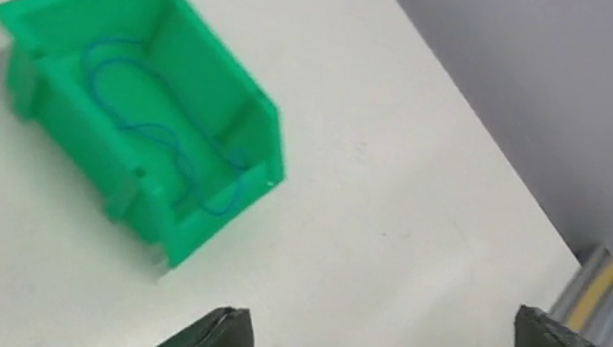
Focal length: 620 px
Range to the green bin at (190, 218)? about 42.4 cm
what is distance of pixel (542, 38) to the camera about 66.4 cm
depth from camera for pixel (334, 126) about 58.5 cm
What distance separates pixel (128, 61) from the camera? about 50.6 cm
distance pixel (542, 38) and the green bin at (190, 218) about 45.0 cm
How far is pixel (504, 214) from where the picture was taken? about 64.7 cm
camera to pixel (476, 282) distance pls about 58.5 cm
